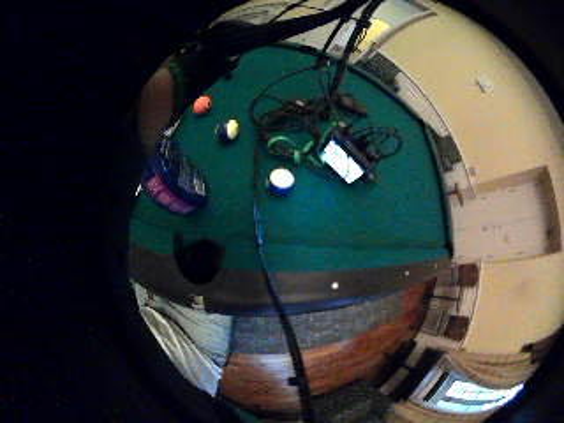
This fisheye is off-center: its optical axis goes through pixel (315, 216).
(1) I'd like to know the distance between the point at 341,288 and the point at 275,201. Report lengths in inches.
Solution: 11.2 inches
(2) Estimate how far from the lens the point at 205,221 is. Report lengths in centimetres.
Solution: 23.3 centimetres
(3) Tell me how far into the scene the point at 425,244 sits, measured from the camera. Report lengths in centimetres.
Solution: 49.2 centimetres
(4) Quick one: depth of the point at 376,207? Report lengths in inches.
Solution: 16.0 inches
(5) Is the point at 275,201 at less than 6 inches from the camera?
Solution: Nope
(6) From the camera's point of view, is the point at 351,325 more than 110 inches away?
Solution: Nope
